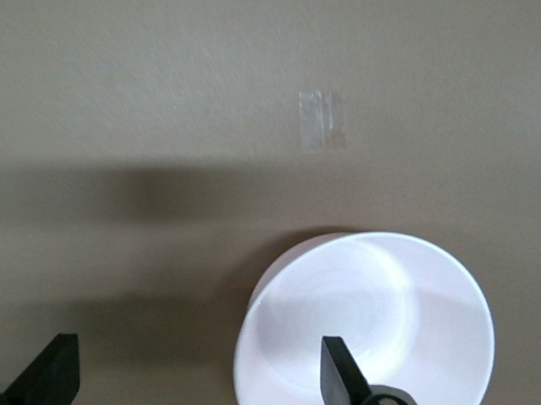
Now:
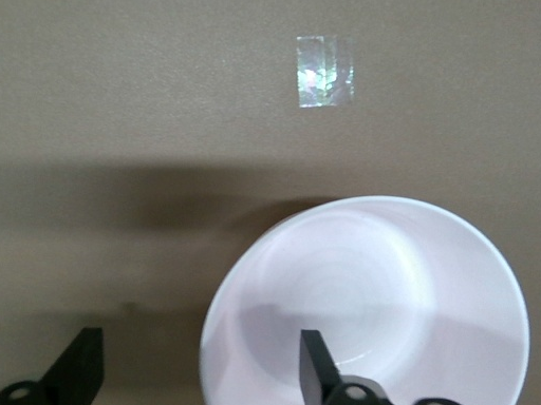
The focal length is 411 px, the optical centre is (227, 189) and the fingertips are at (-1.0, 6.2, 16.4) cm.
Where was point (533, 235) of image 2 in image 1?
[496, 251]
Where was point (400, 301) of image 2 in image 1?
[391, 311]
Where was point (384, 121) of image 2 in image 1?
[372, 162]
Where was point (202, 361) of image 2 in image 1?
[235, 364]
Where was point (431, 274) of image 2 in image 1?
[416, 287]
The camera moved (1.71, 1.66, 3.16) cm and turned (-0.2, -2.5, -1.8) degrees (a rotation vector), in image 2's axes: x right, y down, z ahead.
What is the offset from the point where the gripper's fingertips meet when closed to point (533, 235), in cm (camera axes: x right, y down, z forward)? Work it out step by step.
In image 1: (496, 251)
Lens distortion: small
With the camera's turn undone = (496, 251) rotated by (0.2, 2.5, 1.8) degrees = (520, 260)
Disparity in y = 260 − 235 = 25 px
Pixels from centre = 260 − 189 = 71 px
Depth = (focal length × move down − pixels from centre × move ahead) ÷ disparity = (411 × 1.66 − 71 × 3.16) ÷ 25 = (682.26 − 224.36) ÷ 25 = 457.9 ÷ 25 = 18.3 cm
Right of the camera ≈ 13.8 cm
Down from the camera ≈ 2.1 cm
From the fingertips = (right, down, depth) − fingertips = (13.8, 2.1, 18.3) − (-1.0, 6.2, 16.4) = (14.8, -4.1, 1.9) cm
Is that point where the fingertips would close? no
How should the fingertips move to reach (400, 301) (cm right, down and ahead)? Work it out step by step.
In image 1: (391, 311)
Lens distortion: small, but the parallax is too slight for a reliable depth
Depth ≈ 18.6 cm
Right of the camera = (x − centre x) × depth ÷ focal length = (400 − 227) × 18.6 ÷ 411 = 7.8 cm
Down from the camera = (y − centre y) × depth ÷ focal length = (301 − 189) × 18.6 ÷ 411 = 5.1 cm
From the fingertips = (right, down, depth) − fingertips = (7.8, 5.1, 18.6) − (-1.0, 6.2, 16.4) = (8.8, -1.1, 2.2) cm
Is that point where the fingertips would close? no
